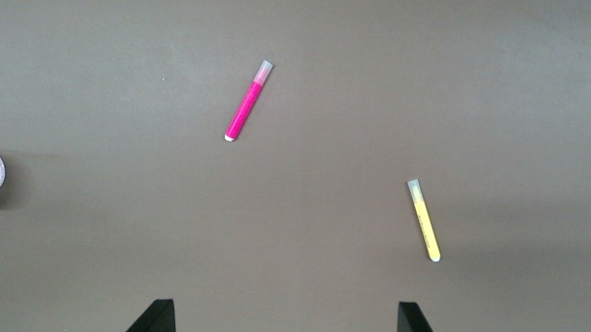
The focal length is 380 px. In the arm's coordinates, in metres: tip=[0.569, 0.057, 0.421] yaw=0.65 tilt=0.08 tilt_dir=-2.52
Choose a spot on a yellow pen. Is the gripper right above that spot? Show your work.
Yellow pen: pixel (414, 186)
Where the gripper would land: (328, 180)
Offset right in the picture ≈ 0.130 m
Offset up in the picture ≈ -0.008 m
Picture right, in the arm's axes = (cos(yaw), sin(yaw)) = (cos(0.65), sin(0.65)) = (0.796, 0.605)
Picture up, in the arm's axes = (-sin(yaw), cos(yaw)) = (-0.605, 0.796)
Move = offset right × picture right + offset up × picture up = 0.130 × (0.796, 0.605) + (-0.008) × (-0.605, 0.796) = (0.108, 0.072) m
Target = tip + move = (0.569, 0.057) + (0.108, 0.072) = (0.677, 0.129) m
Length of the move = √(0.108² + 0.072²) = 0.130 m
Lined up (within 0.02 m)? 0.130 ≥ 0.02, so no
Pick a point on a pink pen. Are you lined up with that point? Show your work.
Pink pen: pixel (252, 93)
Where the gripper would land: (328, 180)
Offset right in the picture ≈ -0.110 m
Offset up in the picture ≈ 0.134 m
Picture right, in the arm's axes = (cos(yaw), sin(yaw)) = (cos(0.65), sin(0.65)) = (0.796, 0.605)
Picture up, in the arm's axes = (-sin(yaw), cos(yaw)) = (-0.605, 0.796)
Move = offset right × picture right + offset up × picture up = -0.110 × (0.796, 0.605) + 0.134 × (-0.605, 0.796) = (-0.169, 0.040) m
Target = tip + move = (0.569, 0.057) + (-0.169, 0.040) = (0.400, 0.097) m
Length of the move = √((-0.169)² + 0.040²) = 0.174 m
Lined up (within 0.02 m)? 0.174 ≥ 0.02, so no
